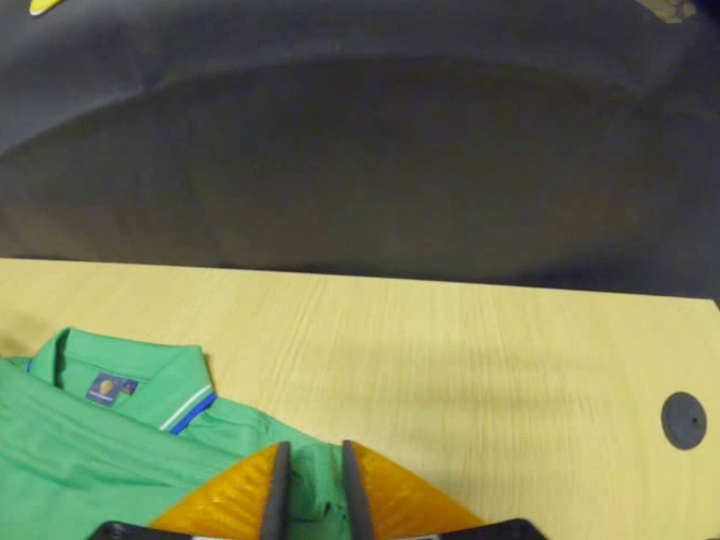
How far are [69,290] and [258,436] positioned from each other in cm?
29.2

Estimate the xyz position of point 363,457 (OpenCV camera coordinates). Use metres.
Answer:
(0.004, 0.085, 0.122)

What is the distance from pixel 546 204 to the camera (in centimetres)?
22.1

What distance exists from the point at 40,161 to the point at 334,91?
11.94 inches

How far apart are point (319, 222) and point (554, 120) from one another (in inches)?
7.38

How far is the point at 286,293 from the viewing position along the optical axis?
26.7cm

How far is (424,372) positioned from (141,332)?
211 mm

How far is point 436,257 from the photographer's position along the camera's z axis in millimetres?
268

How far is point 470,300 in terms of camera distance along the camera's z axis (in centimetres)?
25.5

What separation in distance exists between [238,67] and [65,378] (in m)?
0.28

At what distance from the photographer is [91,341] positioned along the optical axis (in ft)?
0.68

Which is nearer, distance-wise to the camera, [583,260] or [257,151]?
[257,151]

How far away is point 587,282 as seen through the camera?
0.27 metres

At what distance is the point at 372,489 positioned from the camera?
0.318 ft

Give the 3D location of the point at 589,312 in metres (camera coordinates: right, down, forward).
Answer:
(0.189, 0.034, 0.238)

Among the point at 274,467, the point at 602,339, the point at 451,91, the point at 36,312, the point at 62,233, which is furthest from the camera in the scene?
the point at 62,233

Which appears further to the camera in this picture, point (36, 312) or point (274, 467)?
point (36, 312)

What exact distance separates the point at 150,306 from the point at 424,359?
0.22m

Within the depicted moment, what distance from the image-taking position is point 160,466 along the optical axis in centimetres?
13.3

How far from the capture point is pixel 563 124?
0.580 ft

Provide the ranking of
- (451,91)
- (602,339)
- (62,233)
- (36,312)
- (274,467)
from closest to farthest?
(274,467) < (451,91) < (602,339) < (36,312) < (62,233)

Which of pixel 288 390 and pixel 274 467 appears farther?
pixel 288 390

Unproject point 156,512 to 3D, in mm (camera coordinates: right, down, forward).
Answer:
(-95, 135, 109)
